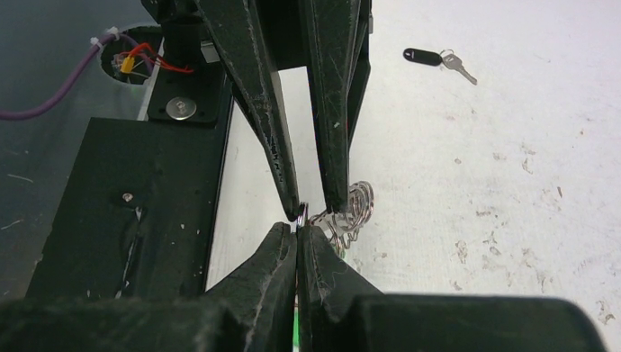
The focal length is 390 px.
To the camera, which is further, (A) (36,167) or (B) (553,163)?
(B) (553,163)

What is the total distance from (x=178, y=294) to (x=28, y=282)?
0.390 ft

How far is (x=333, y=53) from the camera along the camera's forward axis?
0.417 feet

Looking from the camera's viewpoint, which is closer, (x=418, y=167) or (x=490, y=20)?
(x=418, y=167)

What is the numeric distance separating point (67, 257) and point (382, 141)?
31.1 centimetres

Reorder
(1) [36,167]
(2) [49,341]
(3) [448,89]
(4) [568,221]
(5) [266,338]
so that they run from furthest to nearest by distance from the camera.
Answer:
(3) [448,89]
(4) [568,221]
(1) [36,167]
(5) [266,338]
(2) [49,341]

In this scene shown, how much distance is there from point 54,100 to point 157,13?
0.131m

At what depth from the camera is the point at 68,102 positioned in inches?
15.57

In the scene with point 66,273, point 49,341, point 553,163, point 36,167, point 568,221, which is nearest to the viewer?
point 49,341

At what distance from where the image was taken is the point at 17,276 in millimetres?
303

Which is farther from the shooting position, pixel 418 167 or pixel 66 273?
pixel 418 167

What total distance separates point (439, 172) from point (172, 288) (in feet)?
0.911

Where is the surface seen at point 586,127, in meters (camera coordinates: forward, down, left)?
(0.460, -0.057, -0.323)

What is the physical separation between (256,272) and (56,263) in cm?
29.5

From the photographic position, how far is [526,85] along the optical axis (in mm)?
485

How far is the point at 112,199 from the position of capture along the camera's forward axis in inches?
13.57

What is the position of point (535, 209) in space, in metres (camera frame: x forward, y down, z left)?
(0.392, 0.034, -0.225)

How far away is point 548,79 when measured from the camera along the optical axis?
0.494 m

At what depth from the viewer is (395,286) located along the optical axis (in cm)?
33.5

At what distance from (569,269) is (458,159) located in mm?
144

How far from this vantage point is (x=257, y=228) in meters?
0.349

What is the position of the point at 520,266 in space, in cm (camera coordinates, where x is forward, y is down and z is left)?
(35.9, 8.3, -19.4)

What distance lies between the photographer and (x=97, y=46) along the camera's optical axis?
432 millimetres
